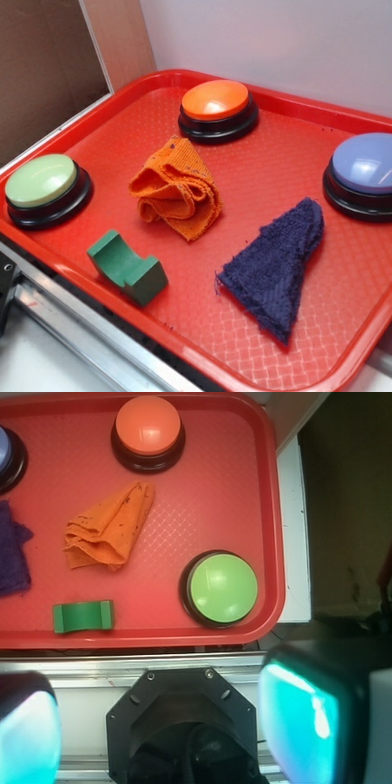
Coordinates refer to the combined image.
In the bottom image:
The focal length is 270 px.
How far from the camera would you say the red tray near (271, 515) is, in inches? 12.7in
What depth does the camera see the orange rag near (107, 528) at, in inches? 10.0in
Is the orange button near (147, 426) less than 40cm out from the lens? yep
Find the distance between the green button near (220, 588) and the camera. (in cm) 27.9cm
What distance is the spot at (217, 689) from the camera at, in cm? 27.2cm
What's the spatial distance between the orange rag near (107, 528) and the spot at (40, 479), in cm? 12.5cm
